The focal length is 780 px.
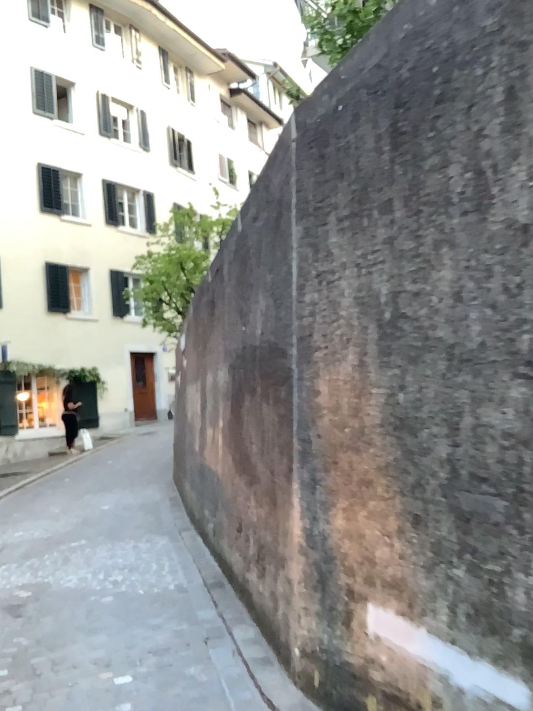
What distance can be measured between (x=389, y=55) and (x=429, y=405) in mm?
1405

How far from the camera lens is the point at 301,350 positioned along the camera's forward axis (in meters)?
3.74

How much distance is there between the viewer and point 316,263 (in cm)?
367

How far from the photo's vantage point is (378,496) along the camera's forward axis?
9.91 feet

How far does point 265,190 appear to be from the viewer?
490cm

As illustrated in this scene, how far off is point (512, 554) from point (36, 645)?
3327mm

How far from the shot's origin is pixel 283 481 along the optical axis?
12.9ft

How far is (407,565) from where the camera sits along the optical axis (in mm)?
2800

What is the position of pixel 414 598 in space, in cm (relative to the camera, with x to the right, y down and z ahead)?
(52, 84, 274)

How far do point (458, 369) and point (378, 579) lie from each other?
3.02 ft

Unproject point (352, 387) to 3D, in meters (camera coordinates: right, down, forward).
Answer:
(0.36, 0.13, 3.27)

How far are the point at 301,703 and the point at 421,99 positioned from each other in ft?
8.37

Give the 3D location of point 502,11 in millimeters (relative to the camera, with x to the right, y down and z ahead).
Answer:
(753, -1098, 2440)

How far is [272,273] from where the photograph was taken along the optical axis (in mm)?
4452

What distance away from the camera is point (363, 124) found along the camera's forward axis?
3249mm

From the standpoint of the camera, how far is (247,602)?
16.0ft
